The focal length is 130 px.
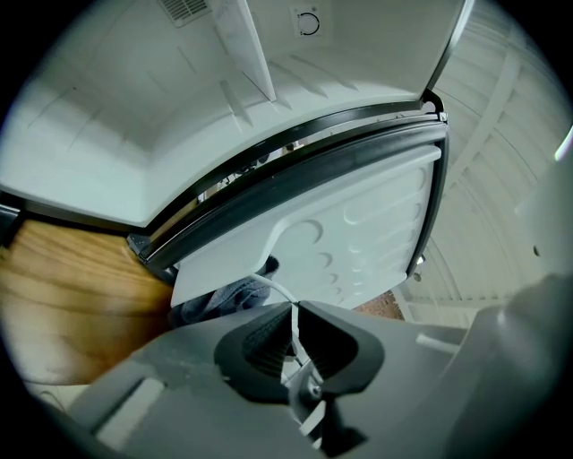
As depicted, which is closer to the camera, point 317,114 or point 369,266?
point 317,114

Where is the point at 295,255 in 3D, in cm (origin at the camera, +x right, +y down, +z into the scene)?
(0.5, 3.1, 17.7)

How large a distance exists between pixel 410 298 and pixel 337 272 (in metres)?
3.88

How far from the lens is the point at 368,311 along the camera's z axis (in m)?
2.86

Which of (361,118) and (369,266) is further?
(369,266)

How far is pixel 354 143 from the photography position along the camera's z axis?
0.313 feet

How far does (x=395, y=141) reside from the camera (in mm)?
95

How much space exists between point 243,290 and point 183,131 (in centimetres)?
20.5

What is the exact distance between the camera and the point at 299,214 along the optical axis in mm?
116

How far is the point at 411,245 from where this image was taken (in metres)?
0.24

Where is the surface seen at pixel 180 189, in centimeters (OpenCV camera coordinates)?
(-11.6, -4.5, 11.4)

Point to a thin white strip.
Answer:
(281, 290)

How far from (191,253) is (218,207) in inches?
2.62

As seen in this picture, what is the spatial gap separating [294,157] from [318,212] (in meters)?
0.06

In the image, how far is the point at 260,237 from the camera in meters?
0.11

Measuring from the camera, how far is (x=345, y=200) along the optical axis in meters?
0.14

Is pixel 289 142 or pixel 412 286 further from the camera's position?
pixel 412 286

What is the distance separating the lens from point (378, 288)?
313mm
